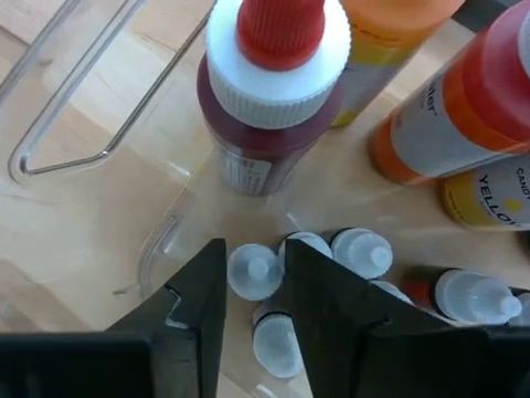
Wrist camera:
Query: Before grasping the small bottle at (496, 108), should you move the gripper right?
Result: Yes.
